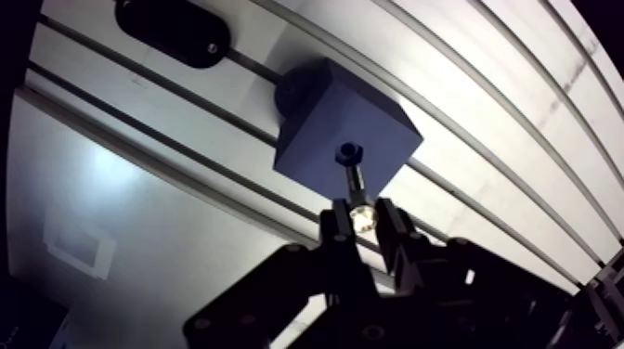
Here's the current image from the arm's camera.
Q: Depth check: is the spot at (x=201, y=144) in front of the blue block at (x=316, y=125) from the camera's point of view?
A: nope
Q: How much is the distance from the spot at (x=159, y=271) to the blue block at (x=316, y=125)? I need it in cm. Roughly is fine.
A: about 27 centimetres
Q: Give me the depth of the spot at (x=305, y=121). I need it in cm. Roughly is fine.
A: about 22 centimetres
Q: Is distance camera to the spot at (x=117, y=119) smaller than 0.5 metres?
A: yep
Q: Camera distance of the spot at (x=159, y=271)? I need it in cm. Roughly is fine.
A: about 38 centimetres
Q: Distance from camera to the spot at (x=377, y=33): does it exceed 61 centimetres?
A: nope
